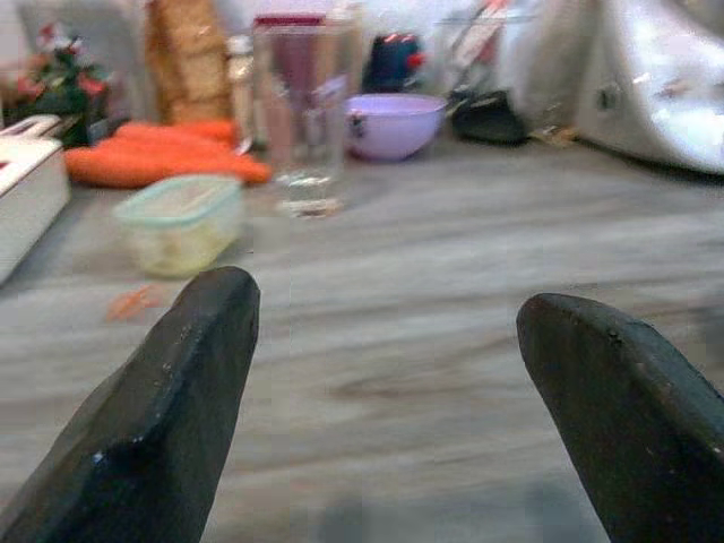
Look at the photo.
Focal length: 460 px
> Which is farther from the spot the photo was taken from, the spot at (614, 60) or the spot at (401, 20)?
spot at (401, 20)
> How distant is the spot at (401, 20) from the spot at (367, 250) in centimeters?
45.7
> Report the point-to-point distance between the spot at (9, 97) and the spot at (557, 140). I need it in centimeters.
66.8
> quick q: the spot at (367, 250) under 20 centimeters from the cam? (yes/no)
no
> Figure out whether the spot at (76, 238) or the spot at (557, 140) is nearer the camera.
spot at (76, 238)
